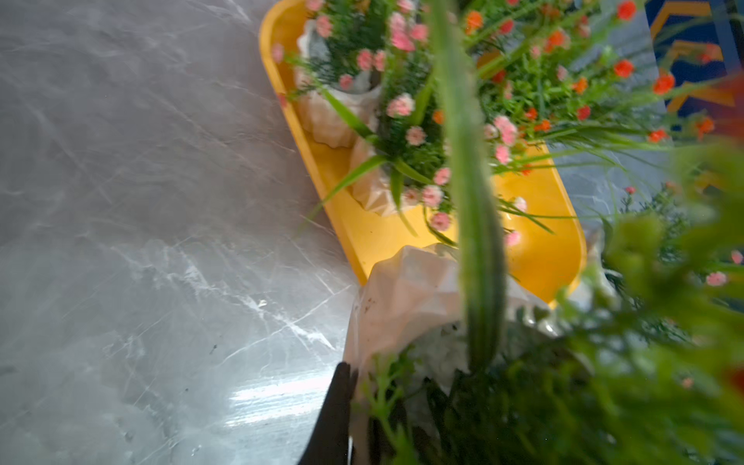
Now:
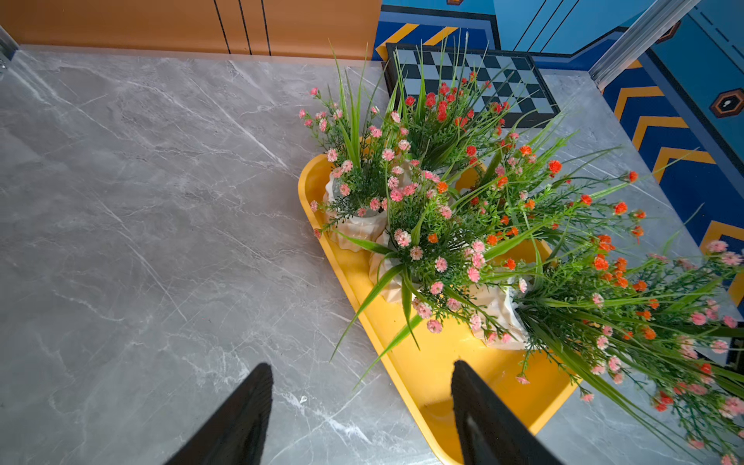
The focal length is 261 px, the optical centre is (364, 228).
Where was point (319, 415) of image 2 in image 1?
[279, 320]
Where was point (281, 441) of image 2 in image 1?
[235, 343]
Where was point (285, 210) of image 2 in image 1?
[245, 81]
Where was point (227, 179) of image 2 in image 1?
[163, 23]
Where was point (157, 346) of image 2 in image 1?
[74, 231]
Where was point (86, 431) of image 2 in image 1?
out of view
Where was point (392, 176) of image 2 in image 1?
[397, 12]
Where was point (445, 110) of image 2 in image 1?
out of view
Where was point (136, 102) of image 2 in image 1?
out of view
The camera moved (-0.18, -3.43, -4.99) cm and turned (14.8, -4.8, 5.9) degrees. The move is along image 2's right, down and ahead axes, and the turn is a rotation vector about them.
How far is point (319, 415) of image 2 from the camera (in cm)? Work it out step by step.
Same point in image 1: (279, 320)
Lens distortion: small, but non-square pixels can throw off triangulation
Estimated depth ≈ 28.4 cm
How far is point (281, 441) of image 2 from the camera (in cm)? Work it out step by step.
Same point in image 1: (235, 343)
Lens distortion: small, but non-square pixels can throw off triangulation
Estimated depth ≈ 27.1 cm
